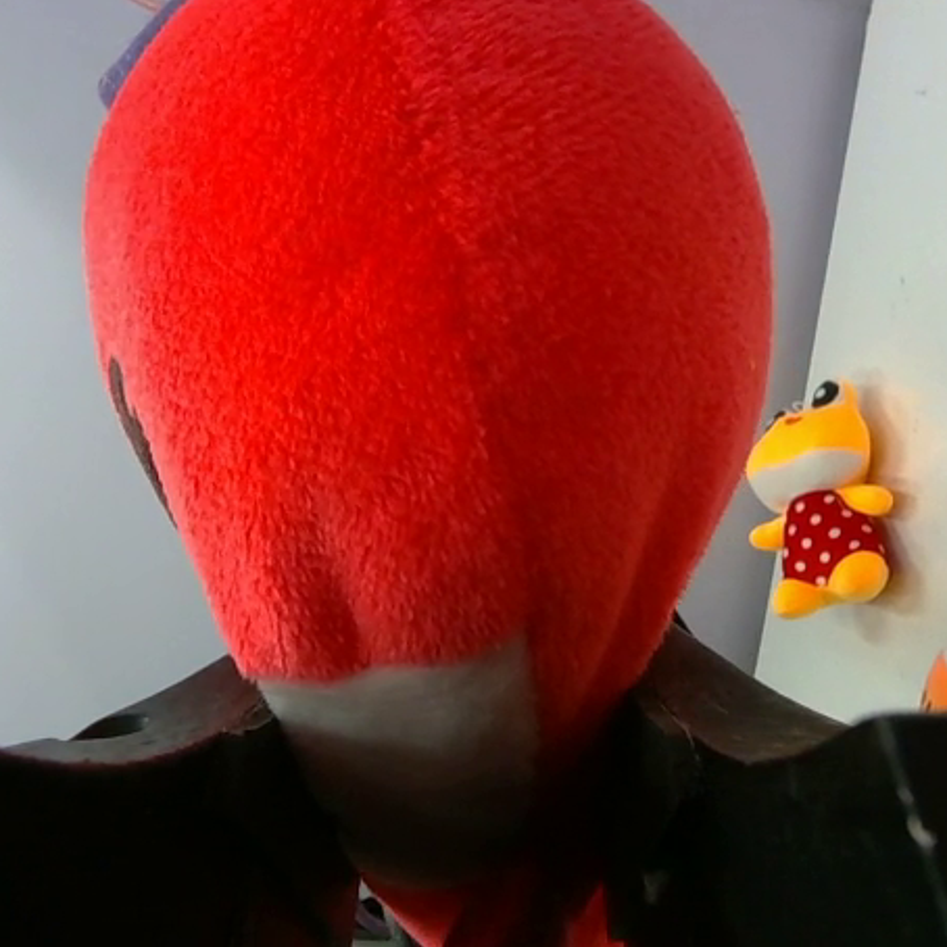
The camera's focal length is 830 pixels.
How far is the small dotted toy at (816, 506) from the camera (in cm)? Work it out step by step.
True size: about 16.5 cm
Endpoints: (785, 412), (849, 602)
Size in pixels = sqrt((849 - 785)^2 + (602 - 412)^2) = 200 px
Depth = focal length * true size / size in pixels = 830 * 16.5 / 200 = 68.5 cm
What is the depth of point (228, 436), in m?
0.07
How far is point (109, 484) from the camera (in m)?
0.71
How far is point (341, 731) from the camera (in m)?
0.08
